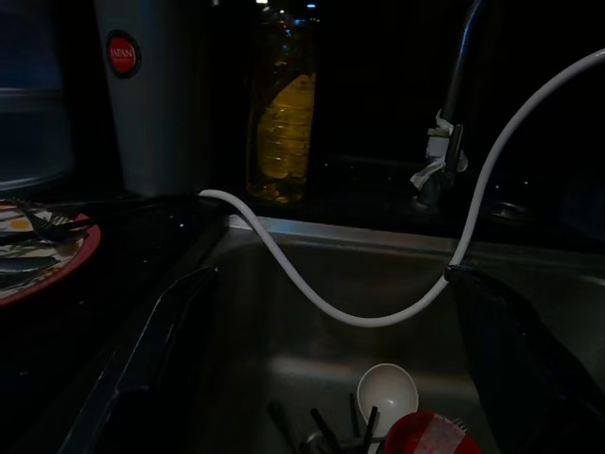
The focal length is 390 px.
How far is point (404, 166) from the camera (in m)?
0.55
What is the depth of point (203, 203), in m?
0.48
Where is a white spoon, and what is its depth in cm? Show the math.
Pixel: (388, 388)
Edges: (360, 411), (413, 381)
Size in the image = sqrt((413 - 360)^2 + (411 - 381)^2) = 61 px
Real size: about 7.5 cm
Depth = focal length * real size / size in the image = 390 * 7.5 / 61 = 48.0 cm
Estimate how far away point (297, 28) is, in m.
0.46
